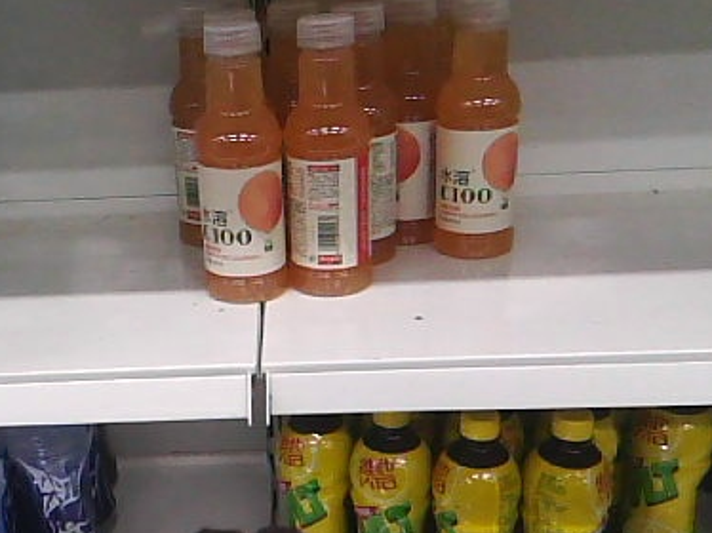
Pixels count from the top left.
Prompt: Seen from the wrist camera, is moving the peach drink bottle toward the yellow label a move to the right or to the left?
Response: Right.

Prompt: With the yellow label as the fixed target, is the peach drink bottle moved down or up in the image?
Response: Down.

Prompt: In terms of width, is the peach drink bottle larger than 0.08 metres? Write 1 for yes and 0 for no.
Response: 0

